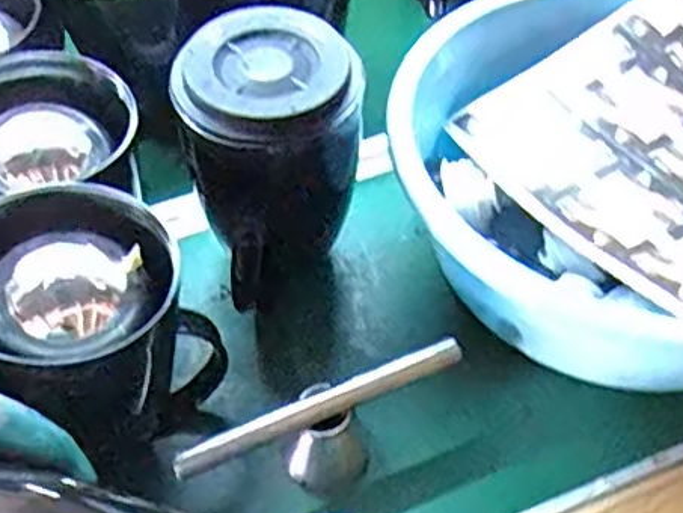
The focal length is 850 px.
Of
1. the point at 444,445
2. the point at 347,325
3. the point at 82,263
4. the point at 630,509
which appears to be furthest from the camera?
the point at 347,325

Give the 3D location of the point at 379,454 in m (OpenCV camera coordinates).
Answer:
(0.026, 0.138, 0.594)

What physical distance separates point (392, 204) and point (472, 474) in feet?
0.782

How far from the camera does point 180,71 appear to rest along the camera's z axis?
0.552 metres

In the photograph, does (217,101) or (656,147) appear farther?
(656,147)

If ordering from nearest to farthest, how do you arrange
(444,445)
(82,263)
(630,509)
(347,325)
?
(82,263)
(630,509)
(444,445)
(347,325)

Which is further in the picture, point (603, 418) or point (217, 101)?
point (603, 418)

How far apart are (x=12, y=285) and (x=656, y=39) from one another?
0.545 meters

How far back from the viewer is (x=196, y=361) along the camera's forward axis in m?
0.627

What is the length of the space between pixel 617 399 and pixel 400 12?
56.7 centimetres

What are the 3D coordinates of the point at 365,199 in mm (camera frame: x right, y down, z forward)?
(20, -49, 731)

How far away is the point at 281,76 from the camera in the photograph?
55.4cm

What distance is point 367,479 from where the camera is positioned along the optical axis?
1.919 ft

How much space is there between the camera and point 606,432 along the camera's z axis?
607 mm

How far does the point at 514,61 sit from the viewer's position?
736 millimetres

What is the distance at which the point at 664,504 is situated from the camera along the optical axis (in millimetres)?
552

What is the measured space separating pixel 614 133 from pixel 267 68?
286mm

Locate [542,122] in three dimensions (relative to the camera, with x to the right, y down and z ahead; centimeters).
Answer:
(16.2, -10.8, 69.8)

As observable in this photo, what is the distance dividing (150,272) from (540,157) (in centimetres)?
33.9

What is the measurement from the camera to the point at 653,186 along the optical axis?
0.630m

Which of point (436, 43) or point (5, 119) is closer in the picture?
point (5, 119)

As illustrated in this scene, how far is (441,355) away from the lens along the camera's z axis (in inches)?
22.72

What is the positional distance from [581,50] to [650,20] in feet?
0.196
